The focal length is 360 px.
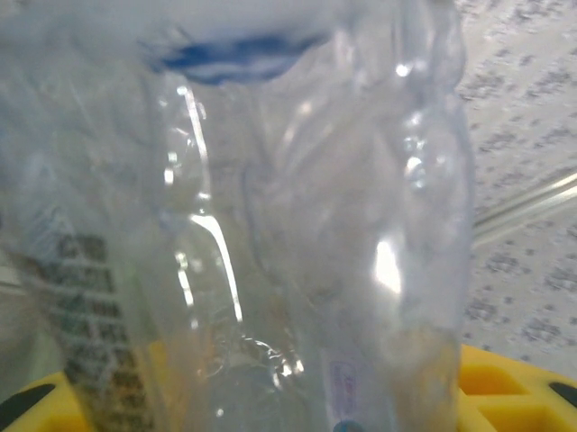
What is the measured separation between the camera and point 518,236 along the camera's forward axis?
0.594m

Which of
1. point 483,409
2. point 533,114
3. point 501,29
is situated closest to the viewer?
point 483,409

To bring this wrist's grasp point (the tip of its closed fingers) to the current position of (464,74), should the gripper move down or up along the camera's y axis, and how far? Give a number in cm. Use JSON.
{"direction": "up", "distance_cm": 17.9}

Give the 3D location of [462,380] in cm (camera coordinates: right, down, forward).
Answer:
(3.4, 3.3, 7.1)

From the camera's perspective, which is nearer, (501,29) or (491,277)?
(501,29)

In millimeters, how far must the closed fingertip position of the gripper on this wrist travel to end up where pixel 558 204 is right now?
649

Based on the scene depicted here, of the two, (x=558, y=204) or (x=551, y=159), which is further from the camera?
(x=558, y=204)

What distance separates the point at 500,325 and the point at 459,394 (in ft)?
1.996

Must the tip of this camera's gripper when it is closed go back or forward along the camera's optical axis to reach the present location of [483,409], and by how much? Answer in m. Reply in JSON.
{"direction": "back", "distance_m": 0.037}

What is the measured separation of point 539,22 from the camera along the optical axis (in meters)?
0.320

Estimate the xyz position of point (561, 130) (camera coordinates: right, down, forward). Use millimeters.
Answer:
(355, -114, 462)

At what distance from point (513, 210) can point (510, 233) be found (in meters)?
0.042

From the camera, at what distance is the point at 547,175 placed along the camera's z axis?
21.78 inches

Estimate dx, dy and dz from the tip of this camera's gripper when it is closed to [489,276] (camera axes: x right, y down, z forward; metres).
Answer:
(0.333, 0.068, 0.506)

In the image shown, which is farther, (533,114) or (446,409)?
(533,114)

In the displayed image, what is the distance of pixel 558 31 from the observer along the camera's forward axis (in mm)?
333

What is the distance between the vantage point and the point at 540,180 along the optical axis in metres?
0.560

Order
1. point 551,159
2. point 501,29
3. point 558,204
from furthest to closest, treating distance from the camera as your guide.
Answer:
point 558,204
point 551,159
point 501,29

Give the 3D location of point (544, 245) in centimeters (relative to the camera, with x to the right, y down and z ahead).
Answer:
(40.9, 4.7, 56.9)

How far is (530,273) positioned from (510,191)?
13.6cm

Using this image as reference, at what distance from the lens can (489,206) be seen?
59.9 cm

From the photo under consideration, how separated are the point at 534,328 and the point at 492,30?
0.450 metres

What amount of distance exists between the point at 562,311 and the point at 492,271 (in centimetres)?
10.9

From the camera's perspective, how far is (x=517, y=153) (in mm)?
486

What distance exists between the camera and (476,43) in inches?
12.85

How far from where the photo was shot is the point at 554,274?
54.9cm
